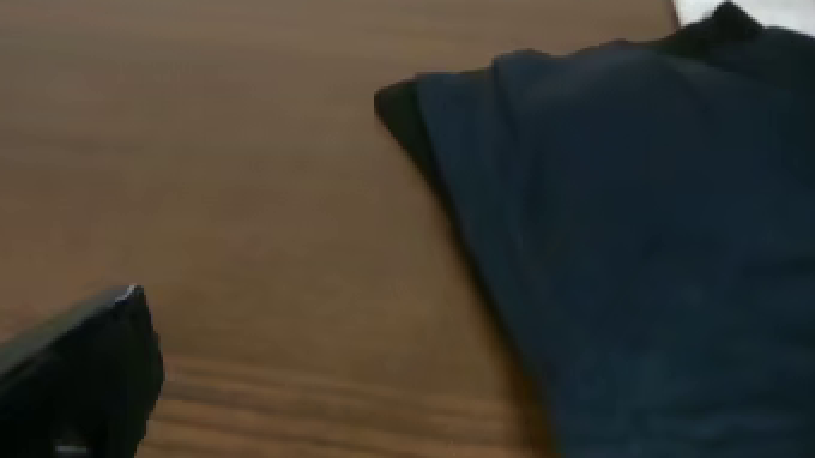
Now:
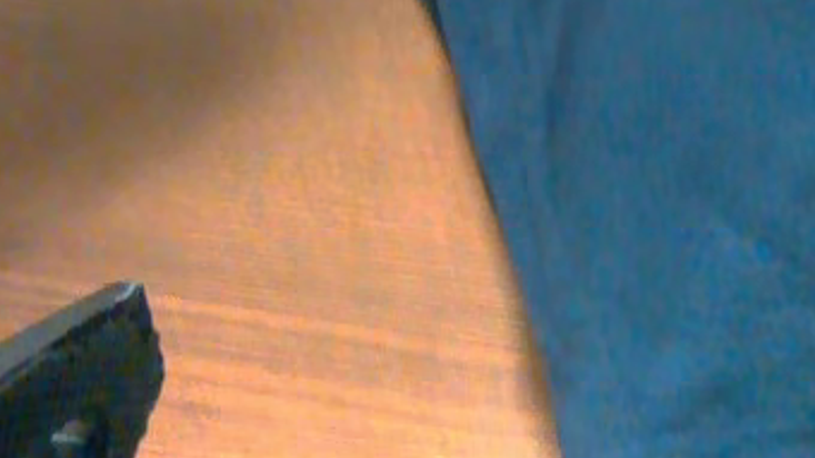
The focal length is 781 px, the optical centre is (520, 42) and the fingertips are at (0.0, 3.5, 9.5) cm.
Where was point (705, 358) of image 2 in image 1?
[690, 385]
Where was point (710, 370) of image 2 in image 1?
[696, 392]
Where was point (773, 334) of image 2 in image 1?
[745, 366]
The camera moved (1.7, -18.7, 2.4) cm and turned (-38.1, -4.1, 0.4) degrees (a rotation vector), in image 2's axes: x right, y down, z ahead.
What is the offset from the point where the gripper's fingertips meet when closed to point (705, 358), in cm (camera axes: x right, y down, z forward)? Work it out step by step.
Same point in image 1: (690, 385)
Lens distortion: small
With the camera's turn undone = (690, 385) rotated by (38.1, 4.1, -0.4) degrees = (741, -159)
Shift in y = -159 − 358 = -517 px
Pixels from centre = -159 − 42 = -201 px
Depth = (focal length × move down − pixels from centre × move ahead) / shift = (781 × (-18.7) − (-201) × 2.4) / (-517) = (-14604.7 − (-482.4)) / (-517) = -14122.3 / (-517) = 27.3 cm
Right of the camera = (x − centre x) × depth / focal length = (705 − 520) × 27.3 / 781 = 6.5 cm
Down from the camera = (y − centre y) × depth / focal length = (358 − 42) × 27.3 / 781 = 11.0 cm
From the fingertips = (right, down, depth) − fingertips = (6.5, 11.0, 27.3) − (0.0, 3.5, 9.5) = (6.5, 7.5, 17.8) cm
Between the fingers? no
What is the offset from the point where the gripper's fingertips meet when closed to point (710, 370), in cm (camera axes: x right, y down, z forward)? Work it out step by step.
Same point in image 1: (696, 392)
Lens distortion: small
With the camera's turn undone = (696, 392) rotated by (38.1, 4.1, -0.4) degrees = (746, -153)
Shift in y = -153 − 370 = -523 px
Pixels from centre = -153 − 42 = -195 px
Depth = (focal length × move down − pixels from centre × move ahead) / shift = (781 × (-18.7) − (-195) × 2.4) / (-523) = (-14604.7 − (-468)) / (-523) = -14136.7 / (-523) = 27.0 cm
Right of the camera = (x − centre x) × depth / focal length = (710 − 520) × 27.0 / 781 = 6.6 cm
Down from the camera = (y − centre y) × depth / focal length = (370 − 42) × 27.0 / 781 = 11.3 cm
From the fingertips = (right, down, depth) − fingertips = (6.6, 11.3, 27.0) − (0.0, 3.5, 9.5) = (6.6, 7.8, 17.5) cm
Between the fingers? no
